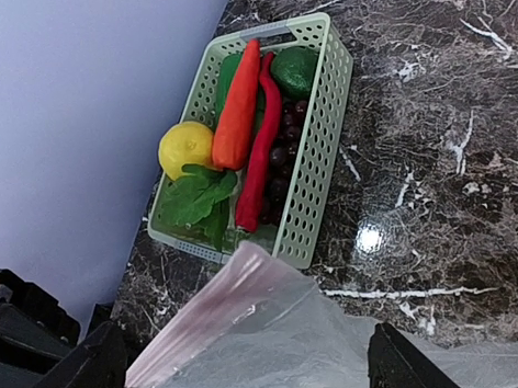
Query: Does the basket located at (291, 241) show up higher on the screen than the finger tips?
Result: yes
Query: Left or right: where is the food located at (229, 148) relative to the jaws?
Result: left
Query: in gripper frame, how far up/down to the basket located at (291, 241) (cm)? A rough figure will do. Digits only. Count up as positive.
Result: -14
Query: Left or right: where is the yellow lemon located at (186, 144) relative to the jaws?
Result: left
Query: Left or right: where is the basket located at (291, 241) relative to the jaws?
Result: right
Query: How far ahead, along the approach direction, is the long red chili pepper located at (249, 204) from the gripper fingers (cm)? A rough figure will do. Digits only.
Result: 25
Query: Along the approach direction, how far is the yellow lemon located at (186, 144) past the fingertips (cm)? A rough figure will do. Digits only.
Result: 33
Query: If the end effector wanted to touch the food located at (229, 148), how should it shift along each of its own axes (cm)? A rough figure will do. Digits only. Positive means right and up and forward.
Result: -2, -8, 32
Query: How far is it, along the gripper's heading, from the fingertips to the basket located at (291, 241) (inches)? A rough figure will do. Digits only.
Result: 9
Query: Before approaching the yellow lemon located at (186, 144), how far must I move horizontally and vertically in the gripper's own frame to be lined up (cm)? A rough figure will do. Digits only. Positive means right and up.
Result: -7, -9
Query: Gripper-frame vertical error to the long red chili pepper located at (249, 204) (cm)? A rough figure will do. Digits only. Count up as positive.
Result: -12
